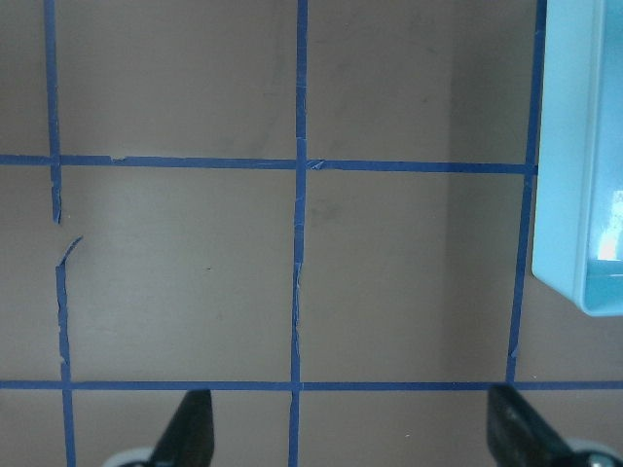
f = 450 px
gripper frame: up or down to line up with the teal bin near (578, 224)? up
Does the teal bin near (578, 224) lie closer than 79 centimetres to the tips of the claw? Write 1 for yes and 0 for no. 1
